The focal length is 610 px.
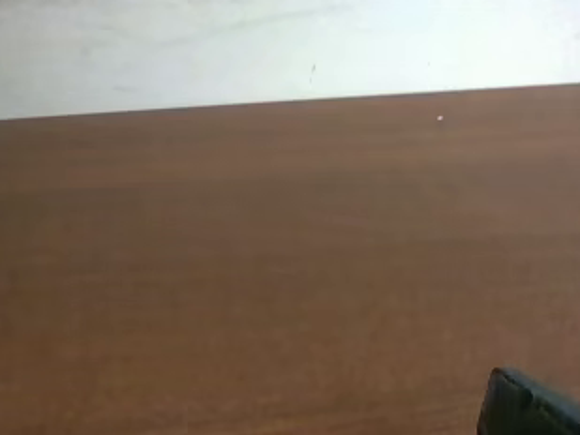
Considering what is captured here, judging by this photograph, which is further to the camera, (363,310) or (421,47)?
(421,47)

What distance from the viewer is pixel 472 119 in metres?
0.606

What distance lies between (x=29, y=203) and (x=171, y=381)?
223 mm

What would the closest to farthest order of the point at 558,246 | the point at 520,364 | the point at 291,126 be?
the point at 520,364 < the point at 558,246 < the point at 291,126

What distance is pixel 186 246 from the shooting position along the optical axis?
0.422 metres

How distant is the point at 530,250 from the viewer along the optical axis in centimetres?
43.5

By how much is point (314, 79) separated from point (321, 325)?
0.335 metres

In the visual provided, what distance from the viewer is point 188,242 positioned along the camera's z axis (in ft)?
1.392

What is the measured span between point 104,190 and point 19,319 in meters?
0.155

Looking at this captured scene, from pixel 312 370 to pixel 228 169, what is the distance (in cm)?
22.5

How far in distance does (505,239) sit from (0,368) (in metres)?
0.335

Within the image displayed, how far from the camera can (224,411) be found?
30.8 centimetres

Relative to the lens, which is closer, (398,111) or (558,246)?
(558,246)

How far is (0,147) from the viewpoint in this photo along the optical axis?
0.537m

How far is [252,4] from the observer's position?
1.889 ft

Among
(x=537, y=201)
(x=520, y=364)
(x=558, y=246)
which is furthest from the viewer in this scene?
(x=537, y=201)

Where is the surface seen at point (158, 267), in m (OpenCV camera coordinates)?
(-0.088, 0.033, 0.400)

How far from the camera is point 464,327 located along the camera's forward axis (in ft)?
1.211

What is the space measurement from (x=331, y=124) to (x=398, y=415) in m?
0.334

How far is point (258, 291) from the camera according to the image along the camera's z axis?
0.386 m

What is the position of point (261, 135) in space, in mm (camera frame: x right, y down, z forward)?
(-28, -76, 567)

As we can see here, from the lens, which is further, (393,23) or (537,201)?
(393,23)

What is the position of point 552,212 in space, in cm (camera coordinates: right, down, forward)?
(18.6, -0.4, 47.4)
